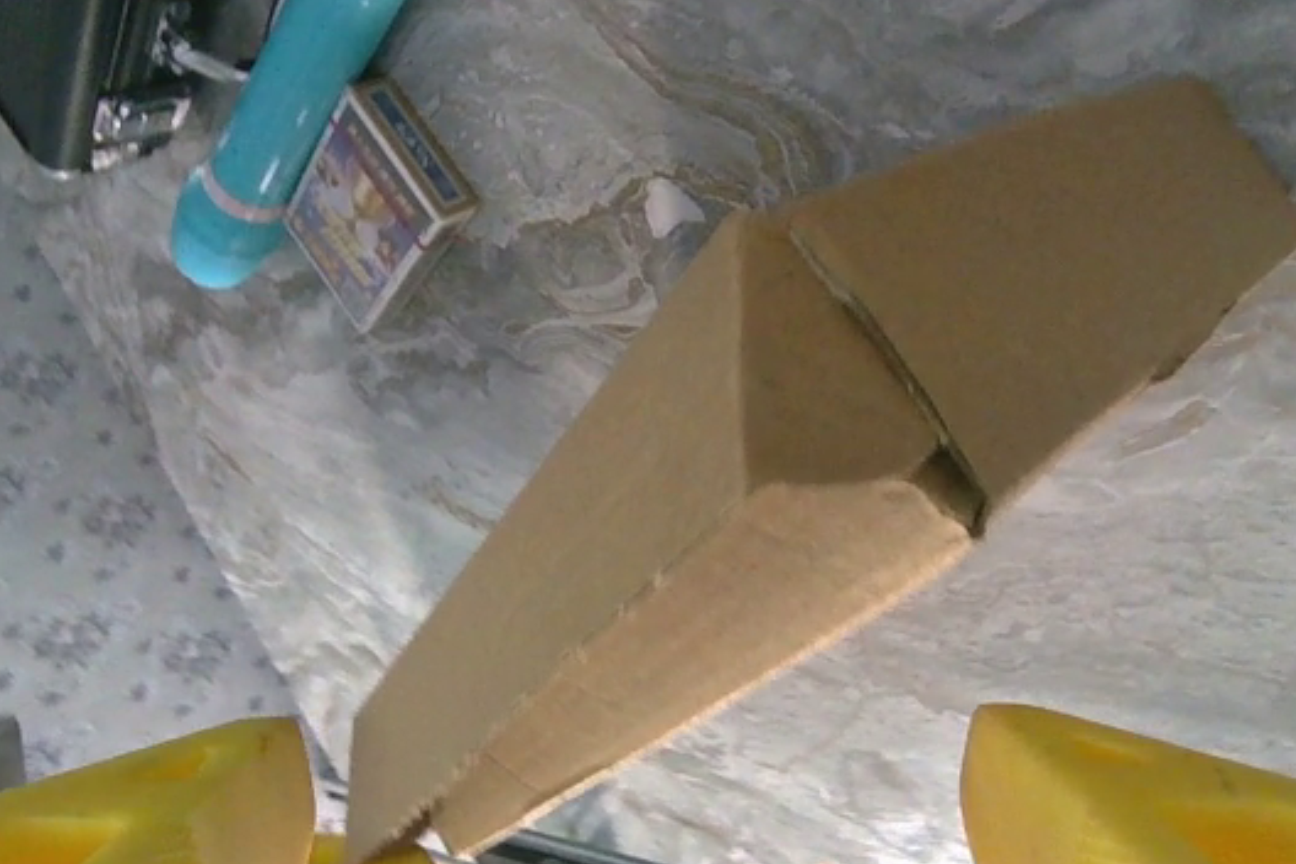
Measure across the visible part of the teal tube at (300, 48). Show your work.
Actual size: about 3.3 cm
Opposite edges: (267, 31), (357, 77)
Apparent size = sqrt((357 - 267)^2 + (77 - 31)^2) = 101 px
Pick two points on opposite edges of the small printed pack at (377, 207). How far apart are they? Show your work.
Actual size: about 6.3 cm
Opposite edges: (318, 148), (431, 261)
Apparent size = sqrt((431 - 318)^2 + (261 - 148)^2) = 160 px
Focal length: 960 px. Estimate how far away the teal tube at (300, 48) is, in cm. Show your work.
Distance = focal length * actual size / apparent size = 960 * 3.3 / 101 = 31.4 cm
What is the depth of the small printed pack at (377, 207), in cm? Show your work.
Distance = focal length * actual size / apparent size = 960 * 6.3 / 160 = 37.8 cm
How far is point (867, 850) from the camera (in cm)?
36.6
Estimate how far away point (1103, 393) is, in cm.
12.3
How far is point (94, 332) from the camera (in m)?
0.645
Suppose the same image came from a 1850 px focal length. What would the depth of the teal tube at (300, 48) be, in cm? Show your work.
Distance = focal length * actual size / apparent size = 1850 * 3.3 / 101 = 60.4 cm
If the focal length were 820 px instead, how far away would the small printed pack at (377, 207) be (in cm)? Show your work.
Distance = focal length * actual size / apparent size = 820 * 6.3 / 160 = 32.3 cm
